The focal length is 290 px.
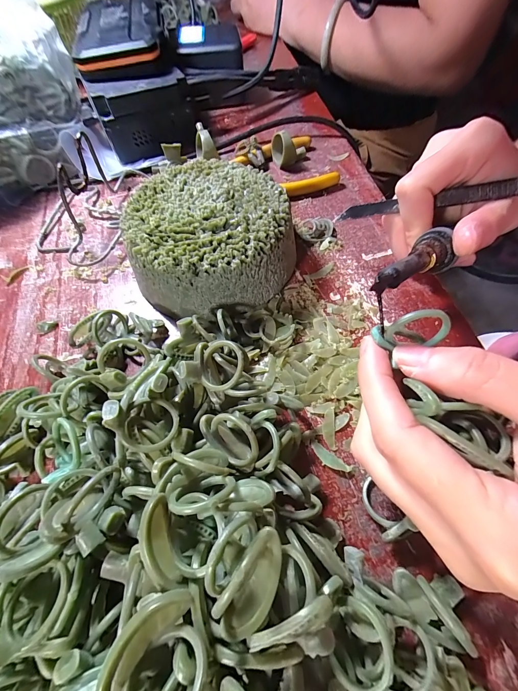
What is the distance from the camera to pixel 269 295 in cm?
18.3

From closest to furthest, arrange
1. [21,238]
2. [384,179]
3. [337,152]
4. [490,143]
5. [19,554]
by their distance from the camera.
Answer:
[19,554] < [490,143] < [21,238] < [337,152] < [384,179]

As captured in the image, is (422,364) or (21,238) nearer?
(422,364)

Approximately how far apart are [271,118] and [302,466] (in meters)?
0.34

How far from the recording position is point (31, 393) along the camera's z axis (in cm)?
15.3

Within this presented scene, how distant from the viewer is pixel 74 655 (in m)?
0.09

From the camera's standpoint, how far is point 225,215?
16.2 centimetres

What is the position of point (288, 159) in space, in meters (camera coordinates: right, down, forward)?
(0.026, -0.162, 0.251)

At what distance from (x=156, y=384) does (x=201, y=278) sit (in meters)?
0.07

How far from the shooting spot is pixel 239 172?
0.612ft

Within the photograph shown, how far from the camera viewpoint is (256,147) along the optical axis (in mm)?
253

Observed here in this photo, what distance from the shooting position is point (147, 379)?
132 mm

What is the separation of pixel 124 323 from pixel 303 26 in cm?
48.9

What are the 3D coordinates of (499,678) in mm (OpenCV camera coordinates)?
(86, 118, 103)

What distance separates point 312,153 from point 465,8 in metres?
0.23

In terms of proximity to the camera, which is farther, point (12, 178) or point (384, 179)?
point (384, 179)

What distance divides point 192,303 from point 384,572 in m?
0.16

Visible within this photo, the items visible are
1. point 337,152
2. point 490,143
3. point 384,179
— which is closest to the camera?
point 490,143

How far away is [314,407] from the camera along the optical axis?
5.97 inches

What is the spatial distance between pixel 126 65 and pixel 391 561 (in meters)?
0.37

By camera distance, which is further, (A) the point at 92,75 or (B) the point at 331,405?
(A) the point at 92,75

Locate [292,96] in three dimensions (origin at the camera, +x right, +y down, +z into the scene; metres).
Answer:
(0.038, -0.277, 0.321)

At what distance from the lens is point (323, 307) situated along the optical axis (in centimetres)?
18.4
